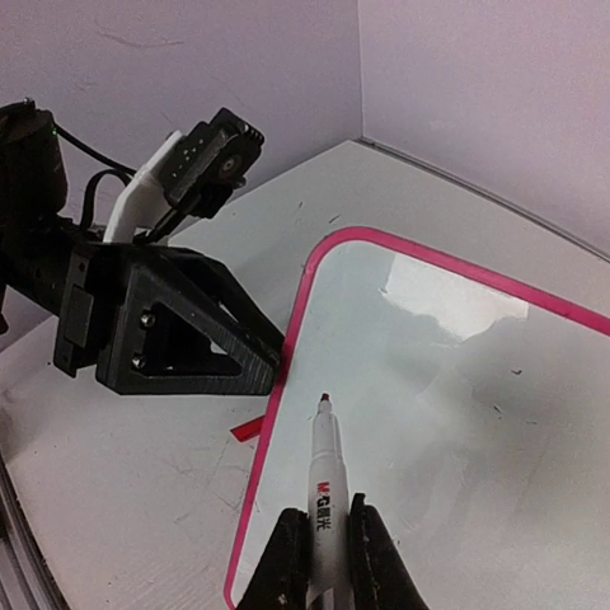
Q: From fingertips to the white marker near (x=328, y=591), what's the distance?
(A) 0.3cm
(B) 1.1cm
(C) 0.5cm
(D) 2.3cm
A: (D) 2.3cm
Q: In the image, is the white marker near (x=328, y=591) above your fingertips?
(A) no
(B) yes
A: (A) no
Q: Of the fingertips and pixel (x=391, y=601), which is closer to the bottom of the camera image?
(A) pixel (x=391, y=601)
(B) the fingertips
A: (A) pixel (x=391, y=601)
